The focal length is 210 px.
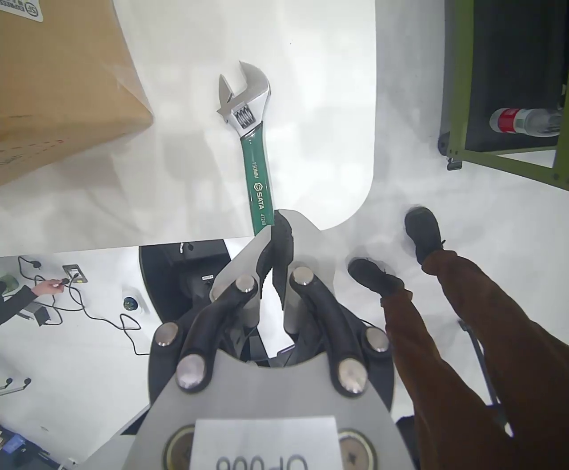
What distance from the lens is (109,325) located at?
1.282 meters

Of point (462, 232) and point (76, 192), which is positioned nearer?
point (76, 192)

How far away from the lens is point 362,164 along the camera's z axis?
0.169 metres

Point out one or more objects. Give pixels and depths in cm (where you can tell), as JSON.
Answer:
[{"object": "red-labelled bottle", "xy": [520, 120]}, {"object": "green metal rack", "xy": [497, 156], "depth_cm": 44.1}, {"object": "green-handled adjustable wrench", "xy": [248, 132], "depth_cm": 16.7}]

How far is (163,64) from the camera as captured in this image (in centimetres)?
15.8

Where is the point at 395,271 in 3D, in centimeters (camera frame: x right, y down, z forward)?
(52.4, 19.6, 90.5)

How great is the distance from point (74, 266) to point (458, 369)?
2236 millimetres

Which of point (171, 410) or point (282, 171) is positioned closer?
point (171, 410)

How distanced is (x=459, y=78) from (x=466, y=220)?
526 millimetres

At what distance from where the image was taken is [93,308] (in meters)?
1.236

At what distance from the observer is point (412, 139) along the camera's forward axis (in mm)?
686

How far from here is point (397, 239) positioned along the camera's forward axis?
845 mm

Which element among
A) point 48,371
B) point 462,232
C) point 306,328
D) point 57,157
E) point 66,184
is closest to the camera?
point 306,328

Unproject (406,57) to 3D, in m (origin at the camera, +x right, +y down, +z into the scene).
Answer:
(0.390, -0.502, 0.587)

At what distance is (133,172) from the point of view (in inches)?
7.87

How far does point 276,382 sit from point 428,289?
3.719ft

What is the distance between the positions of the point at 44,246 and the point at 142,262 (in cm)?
33.0

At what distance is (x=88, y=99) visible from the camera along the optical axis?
11.9cm
